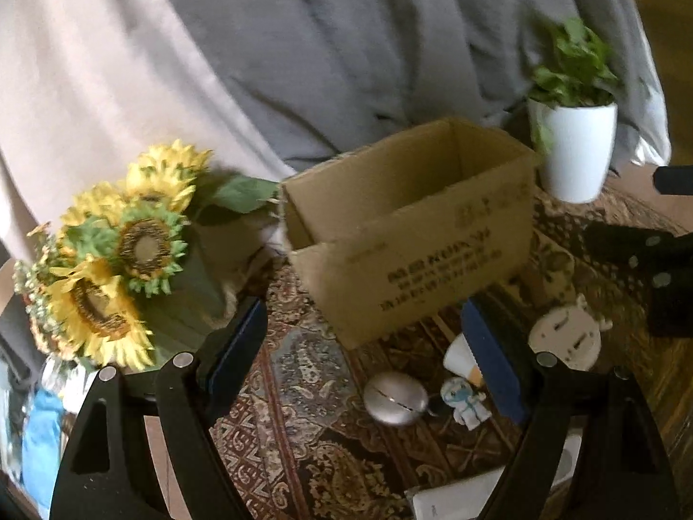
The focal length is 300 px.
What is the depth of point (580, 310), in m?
0.210
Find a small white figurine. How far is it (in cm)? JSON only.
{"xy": [457, 393], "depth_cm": 20.6}
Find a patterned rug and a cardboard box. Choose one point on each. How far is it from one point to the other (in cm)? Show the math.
Patterned rug: at (302, 449), depth ≈ 21.4 cm
Cardboard box: at (398, 228), depth ≈ 22.4 cm
Offset in the image plane ≈ 22.8 cm
Depth offset = 22.4 - 21.4 = 1.0 cm
Total distance = sqrt(offset in the image plane^2 + depth offset^2) = sqrt(22.8^2 + 1.0^2) = 22.8 cm
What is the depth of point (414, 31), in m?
0.303
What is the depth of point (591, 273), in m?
0.264
